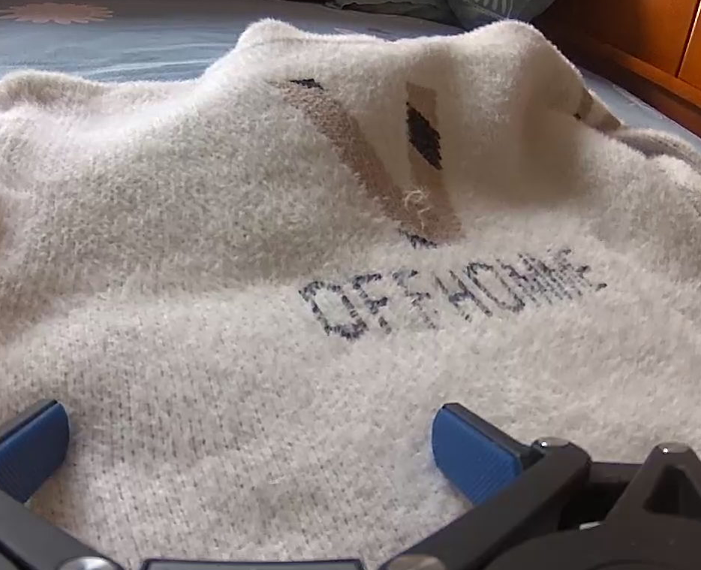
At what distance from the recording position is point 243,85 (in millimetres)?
283

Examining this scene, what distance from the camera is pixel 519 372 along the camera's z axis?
0.626ft

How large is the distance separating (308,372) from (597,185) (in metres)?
0.25

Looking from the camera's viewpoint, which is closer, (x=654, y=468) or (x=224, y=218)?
(x=654, y=468)

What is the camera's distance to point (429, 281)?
0.23 meters

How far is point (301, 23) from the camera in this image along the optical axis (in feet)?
2.22

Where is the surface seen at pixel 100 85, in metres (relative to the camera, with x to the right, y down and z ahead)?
(-0.159, -0.131, 0.322)

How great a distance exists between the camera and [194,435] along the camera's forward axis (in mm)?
141

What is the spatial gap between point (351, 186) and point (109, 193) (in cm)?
10.8

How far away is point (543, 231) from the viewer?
0.926 feet

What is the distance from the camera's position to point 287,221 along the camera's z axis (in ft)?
0.74

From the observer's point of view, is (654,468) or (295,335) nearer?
(654,468)

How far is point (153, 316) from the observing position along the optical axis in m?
0.17

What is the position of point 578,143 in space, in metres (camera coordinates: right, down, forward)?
(0.157, -0.092, 0.348)

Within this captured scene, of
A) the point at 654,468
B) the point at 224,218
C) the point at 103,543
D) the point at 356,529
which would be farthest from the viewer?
the point at 224,218

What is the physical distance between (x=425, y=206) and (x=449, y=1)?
88.1 centimetres

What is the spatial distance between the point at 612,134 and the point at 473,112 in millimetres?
138

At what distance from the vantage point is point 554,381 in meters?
0.19

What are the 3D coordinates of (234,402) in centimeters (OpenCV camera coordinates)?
(-3.2, 3.3, 15.3)

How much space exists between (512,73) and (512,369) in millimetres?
246

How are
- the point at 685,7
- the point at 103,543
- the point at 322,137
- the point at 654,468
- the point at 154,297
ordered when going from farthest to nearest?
the point at 685,7
the point at 322,137
the point at 154,297
the point at 103,543
the point at 654,468

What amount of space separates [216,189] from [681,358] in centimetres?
22.3

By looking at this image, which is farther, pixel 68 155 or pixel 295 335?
pixel 68 155
